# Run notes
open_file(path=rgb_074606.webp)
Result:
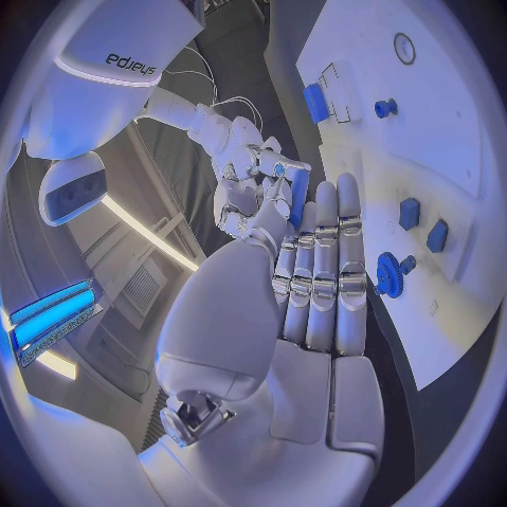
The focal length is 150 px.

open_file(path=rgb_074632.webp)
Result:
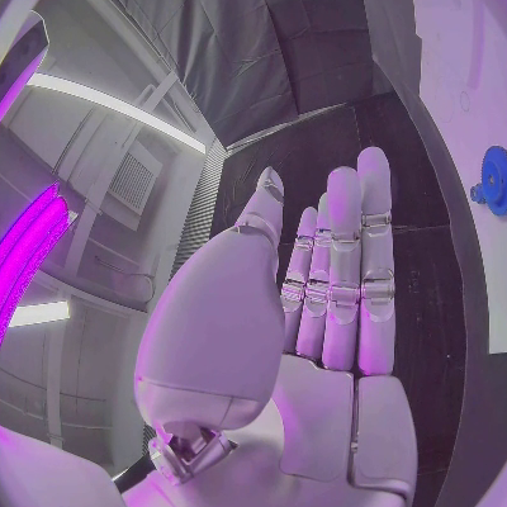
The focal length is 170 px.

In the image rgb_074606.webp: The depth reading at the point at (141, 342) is 1.47 metres.
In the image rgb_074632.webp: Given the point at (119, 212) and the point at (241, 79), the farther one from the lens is the point at (119, 212).
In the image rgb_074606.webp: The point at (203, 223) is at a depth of 1.29 metres.
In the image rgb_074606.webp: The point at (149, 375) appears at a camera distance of 1.22 metres.
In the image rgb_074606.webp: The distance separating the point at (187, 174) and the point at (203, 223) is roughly 0.39 metres.
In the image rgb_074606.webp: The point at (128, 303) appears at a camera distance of 1.52 metres.
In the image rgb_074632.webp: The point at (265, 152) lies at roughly 1.15 metres from the camera.
